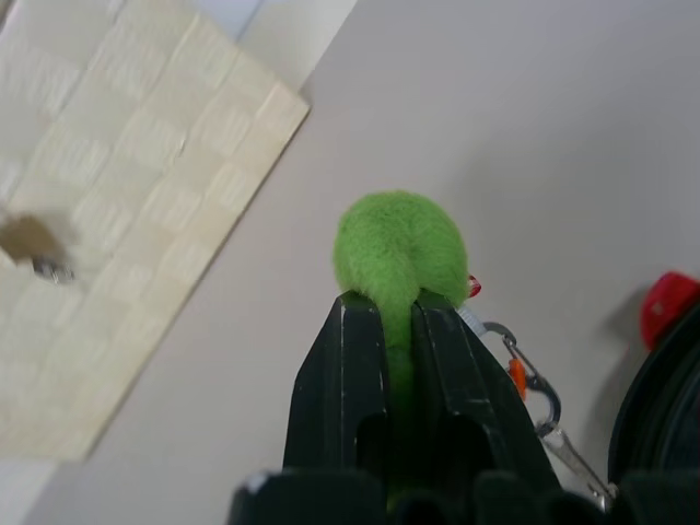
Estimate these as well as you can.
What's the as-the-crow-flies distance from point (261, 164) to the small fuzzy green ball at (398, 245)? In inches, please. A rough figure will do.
about 11 inches
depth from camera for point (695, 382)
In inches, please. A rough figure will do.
about 4 inches
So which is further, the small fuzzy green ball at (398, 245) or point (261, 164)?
point (261, 164)
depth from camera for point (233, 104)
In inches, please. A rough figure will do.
about 12 inches
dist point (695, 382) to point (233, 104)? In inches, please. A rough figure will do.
about 12 inches
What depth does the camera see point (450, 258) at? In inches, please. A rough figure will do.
about 4 inches
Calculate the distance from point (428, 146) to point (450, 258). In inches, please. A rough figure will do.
about 7 inches
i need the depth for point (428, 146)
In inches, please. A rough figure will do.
about 10 inches
